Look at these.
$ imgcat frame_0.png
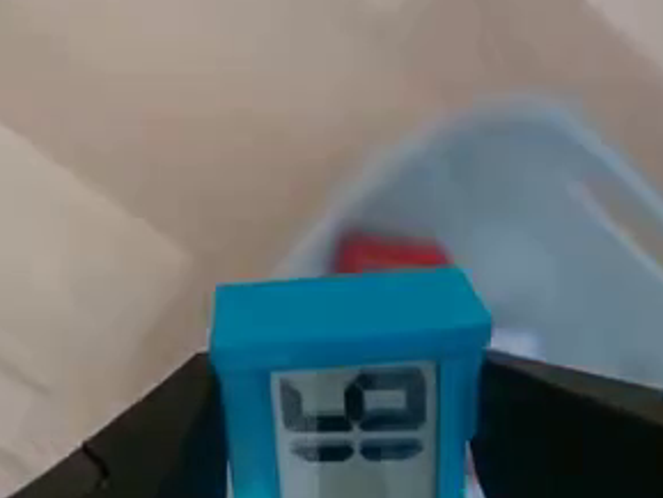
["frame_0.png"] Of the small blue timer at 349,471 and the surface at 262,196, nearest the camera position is the small blue timer at 349,471.
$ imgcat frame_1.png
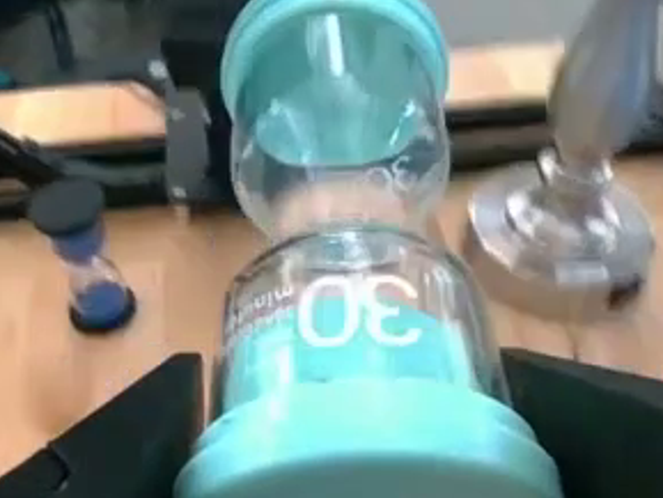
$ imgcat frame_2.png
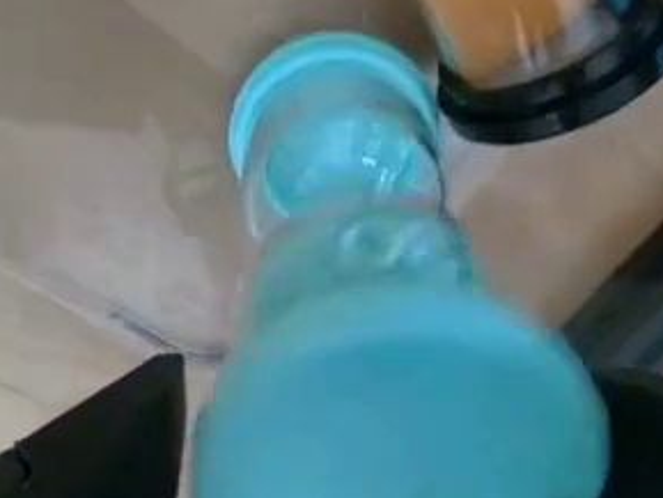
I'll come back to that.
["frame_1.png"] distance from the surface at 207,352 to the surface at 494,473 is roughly 0.428 m
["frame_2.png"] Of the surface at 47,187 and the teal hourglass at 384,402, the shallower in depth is the teal hourglass at 384,402.
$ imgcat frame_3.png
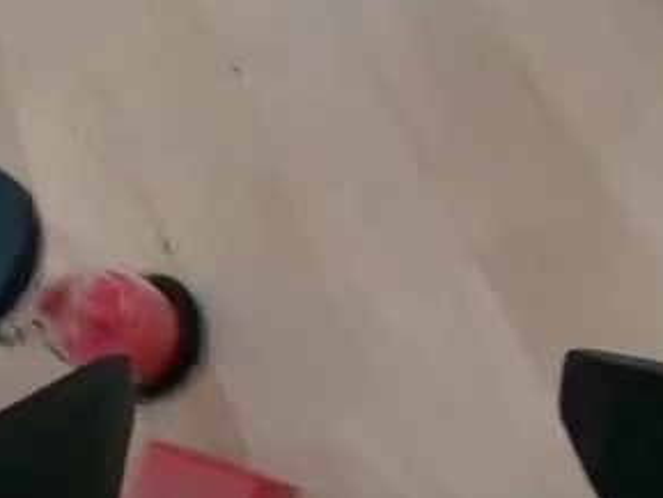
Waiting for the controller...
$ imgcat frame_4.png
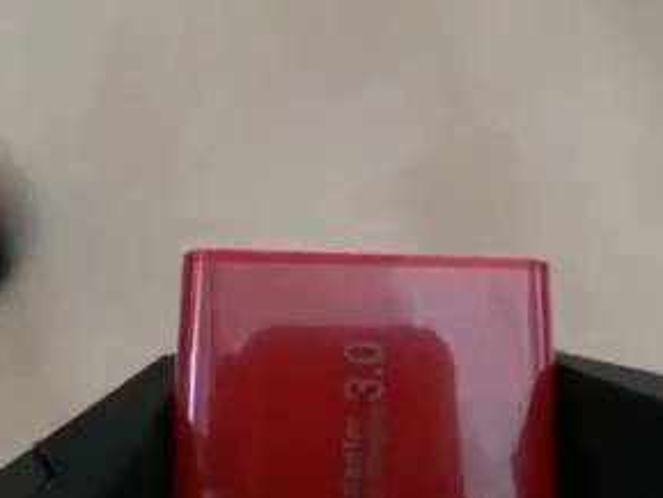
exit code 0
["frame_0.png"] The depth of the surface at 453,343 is 0.096 m.
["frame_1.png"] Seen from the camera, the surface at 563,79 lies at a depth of 0.459 m.
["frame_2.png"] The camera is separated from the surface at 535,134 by 0.137 m.
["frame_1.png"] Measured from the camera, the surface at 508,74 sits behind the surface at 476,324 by 0.637 m.
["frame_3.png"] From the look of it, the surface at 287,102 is 0.284 m from the camera.
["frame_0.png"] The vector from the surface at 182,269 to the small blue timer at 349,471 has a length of 0.155 m.
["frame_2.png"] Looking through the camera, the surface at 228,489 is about 0.074 m away.
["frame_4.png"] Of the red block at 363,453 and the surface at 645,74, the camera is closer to the red block at 363,453.
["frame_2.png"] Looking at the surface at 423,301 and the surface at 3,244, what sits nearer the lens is the surface at 423,301.
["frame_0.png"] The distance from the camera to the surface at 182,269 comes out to 0.246 m.
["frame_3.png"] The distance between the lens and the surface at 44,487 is 0.076 m.
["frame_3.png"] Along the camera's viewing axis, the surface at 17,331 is 0.178 m out.
